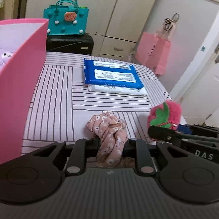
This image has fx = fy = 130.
[request] Say the depth of the strawberry plush located at [165, 116].
[reply] 17.6 centimetres
[request] Okay, the pink floral fabric scrunchie located at [107, 129] versus the pink paper bag located at [155, 50]: which one's closer to the camera?
[reply] the pink floral fabric scrunchie
[request] please estimate depth for the pink box located at [10, 104]
[reply] 10.4 centimetres
[request] depth of the striped bed cover located at [53, 101]
[reply] 21.4 centimetres
